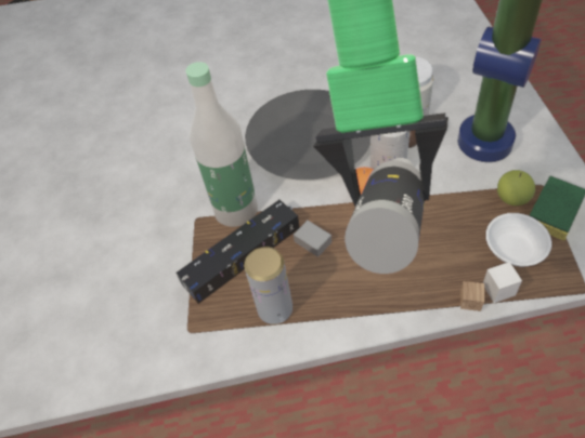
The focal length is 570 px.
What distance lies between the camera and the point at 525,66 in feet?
2.73

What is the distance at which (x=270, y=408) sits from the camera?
144.7 cm

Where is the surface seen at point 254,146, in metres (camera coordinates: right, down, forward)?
(-0.070, -0.134, 1.061)

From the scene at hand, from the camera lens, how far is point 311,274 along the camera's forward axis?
35.49 inches

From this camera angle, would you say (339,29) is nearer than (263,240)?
Yes

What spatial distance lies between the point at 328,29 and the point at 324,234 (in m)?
0.58

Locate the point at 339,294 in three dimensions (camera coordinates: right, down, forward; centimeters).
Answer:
(7.3, 11.6, 87.5)

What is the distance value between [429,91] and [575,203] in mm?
319

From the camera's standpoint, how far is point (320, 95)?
1.13 m

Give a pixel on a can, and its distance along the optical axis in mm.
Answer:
(269,284), 760 mm

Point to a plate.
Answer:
(294, 134)

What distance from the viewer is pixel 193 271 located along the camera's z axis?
879 mm

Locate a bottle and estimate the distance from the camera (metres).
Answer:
(387,219), 0.427 metres

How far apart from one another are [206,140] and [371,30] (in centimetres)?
42.8

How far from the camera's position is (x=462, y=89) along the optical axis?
3.694ft

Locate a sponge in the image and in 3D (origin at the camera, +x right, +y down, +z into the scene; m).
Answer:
(558, 207), at (0.429, -0.019, 0.898)

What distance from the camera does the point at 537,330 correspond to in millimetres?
1495

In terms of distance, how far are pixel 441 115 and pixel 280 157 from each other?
60.3 centimetres

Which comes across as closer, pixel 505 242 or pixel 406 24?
pixel 505 242

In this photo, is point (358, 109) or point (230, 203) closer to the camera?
point (358, 109)

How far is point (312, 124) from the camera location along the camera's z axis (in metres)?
1.10
